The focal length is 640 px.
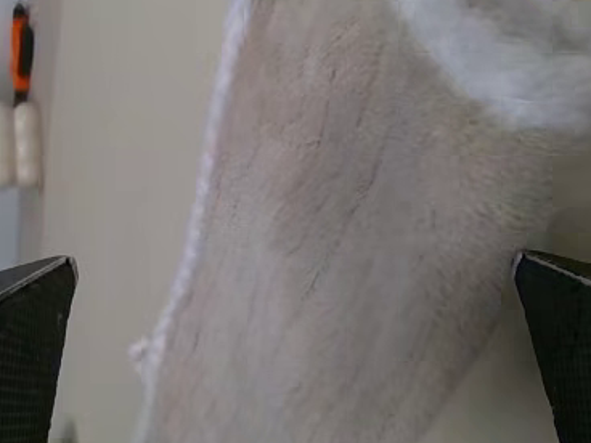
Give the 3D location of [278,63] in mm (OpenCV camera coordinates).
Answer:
(-4, -41, 166)

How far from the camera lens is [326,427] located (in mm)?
164

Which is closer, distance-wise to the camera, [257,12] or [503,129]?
[503,129]

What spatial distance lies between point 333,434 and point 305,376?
0.017 metres

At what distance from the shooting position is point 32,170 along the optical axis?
657 mm

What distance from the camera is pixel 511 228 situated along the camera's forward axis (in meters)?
0.099

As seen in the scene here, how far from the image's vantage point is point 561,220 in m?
0.097

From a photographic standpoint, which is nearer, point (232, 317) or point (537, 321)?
point (537, 321)

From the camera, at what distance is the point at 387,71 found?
0.117 meters

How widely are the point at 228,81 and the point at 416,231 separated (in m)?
0.098

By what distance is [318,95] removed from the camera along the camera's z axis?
5.79 inches

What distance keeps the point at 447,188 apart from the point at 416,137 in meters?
0.011

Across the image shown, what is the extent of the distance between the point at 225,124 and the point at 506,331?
120mm

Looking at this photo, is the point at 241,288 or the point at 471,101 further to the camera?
the point at 241,288

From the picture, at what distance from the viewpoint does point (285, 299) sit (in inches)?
6.92

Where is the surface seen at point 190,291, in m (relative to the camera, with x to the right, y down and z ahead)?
(-0.040, 0.026, 0.238)

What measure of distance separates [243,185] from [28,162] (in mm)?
537

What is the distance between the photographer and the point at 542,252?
9.7 centimetres

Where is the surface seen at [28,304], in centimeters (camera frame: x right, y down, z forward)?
(-3.3, 1.0, 7.6)

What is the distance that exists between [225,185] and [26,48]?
0.582m

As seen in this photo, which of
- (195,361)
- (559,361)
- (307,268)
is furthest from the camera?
(195,361)

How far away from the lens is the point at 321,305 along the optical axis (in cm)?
15.7

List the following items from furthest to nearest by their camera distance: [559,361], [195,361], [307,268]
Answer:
[195,361]
[307,268]
[559,361]
